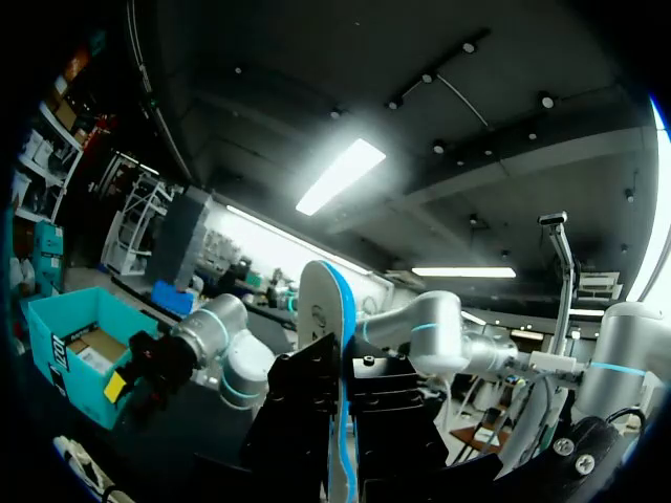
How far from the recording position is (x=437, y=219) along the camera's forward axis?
3176mm

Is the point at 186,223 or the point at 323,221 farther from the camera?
the point at 323,221

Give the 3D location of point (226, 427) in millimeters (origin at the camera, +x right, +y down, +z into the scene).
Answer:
(-334, 491, 437)

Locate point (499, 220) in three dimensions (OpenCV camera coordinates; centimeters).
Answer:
(228.8, -54.6, 259.7)

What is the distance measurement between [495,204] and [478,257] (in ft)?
5.169

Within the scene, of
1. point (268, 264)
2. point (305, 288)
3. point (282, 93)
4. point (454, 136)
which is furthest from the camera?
point (268, 264)

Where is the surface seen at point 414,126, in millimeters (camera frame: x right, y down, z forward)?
(760, -1381, 1934)

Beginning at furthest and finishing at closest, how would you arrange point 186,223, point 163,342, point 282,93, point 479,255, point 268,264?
1. point 268,264
2. point 479,255
3. point 282,93
4. point 186,223
5. point 163,342

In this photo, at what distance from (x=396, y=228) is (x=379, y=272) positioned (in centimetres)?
136.7

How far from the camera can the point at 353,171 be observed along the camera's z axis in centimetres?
204.6

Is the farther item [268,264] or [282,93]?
[268,264]

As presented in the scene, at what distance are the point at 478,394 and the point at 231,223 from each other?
620.9 centimetres

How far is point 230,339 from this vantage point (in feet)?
1.293

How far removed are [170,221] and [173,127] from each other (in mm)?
2666

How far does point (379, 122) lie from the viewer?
2.066 meters

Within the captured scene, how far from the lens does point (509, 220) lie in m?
2.488

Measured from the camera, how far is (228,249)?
13.406 feet

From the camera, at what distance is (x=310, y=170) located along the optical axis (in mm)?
3287

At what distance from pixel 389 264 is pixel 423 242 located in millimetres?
1295

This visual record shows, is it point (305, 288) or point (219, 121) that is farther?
point (219, 121)

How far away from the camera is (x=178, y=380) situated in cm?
24.2

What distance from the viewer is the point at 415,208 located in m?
3.029

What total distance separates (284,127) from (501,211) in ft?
10.398
